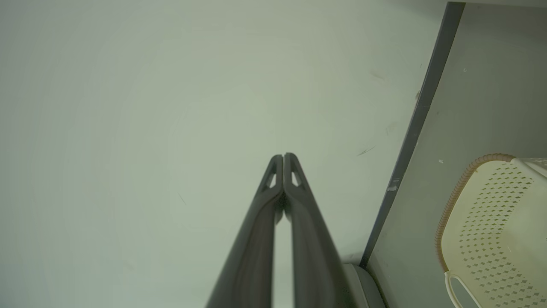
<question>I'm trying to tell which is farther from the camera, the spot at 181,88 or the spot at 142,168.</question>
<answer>the spot at 142,168</answer>
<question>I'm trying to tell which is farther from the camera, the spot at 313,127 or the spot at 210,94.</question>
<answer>the spot at 313,127</answer>
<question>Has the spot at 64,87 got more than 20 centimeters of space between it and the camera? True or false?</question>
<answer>true</answer>
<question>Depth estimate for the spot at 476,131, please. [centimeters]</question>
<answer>42.2 centimeters</answer>
